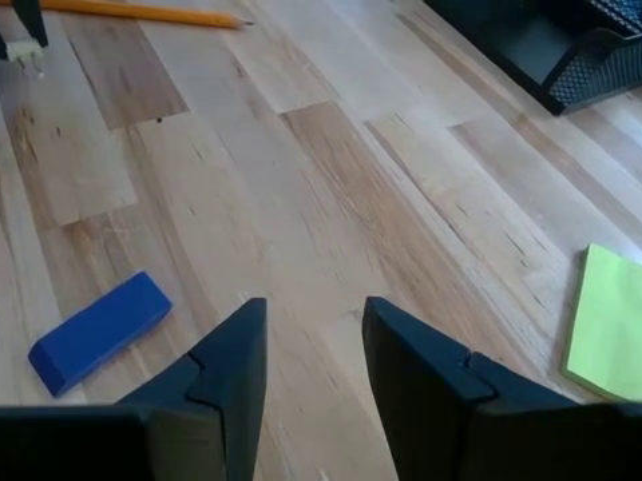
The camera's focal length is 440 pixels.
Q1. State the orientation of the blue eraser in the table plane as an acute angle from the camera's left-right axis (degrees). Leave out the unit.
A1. 48

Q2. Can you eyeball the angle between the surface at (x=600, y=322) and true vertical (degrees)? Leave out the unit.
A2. 88

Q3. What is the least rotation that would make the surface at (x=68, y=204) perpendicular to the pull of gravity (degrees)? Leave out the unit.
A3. 0

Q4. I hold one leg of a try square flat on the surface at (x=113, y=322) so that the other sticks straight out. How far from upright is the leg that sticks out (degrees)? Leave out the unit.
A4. 1

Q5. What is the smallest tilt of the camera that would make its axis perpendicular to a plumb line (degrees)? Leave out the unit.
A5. 54

